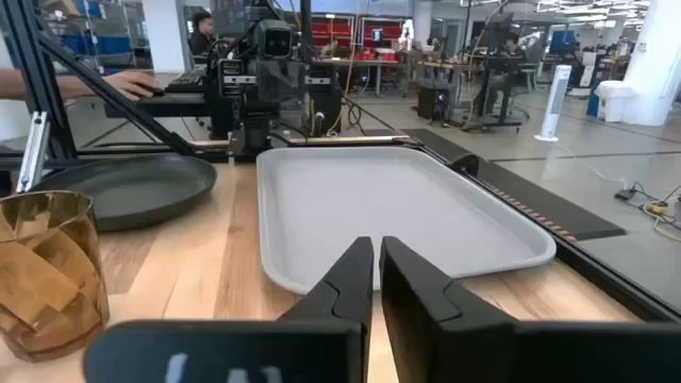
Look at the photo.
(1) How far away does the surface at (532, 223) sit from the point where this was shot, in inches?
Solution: 17in, roughly.
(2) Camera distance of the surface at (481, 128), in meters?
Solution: The depth is 4.51m.
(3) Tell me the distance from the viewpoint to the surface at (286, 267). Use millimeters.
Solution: Approximately 379mm.
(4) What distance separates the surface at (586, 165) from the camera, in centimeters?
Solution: Its depth is about 333cm.
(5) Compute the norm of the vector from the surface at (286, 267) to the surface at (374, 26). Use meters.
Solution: It comes to 4.96m.
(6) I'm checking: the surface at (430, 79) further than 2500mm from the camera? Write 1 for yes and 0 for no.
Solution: 1
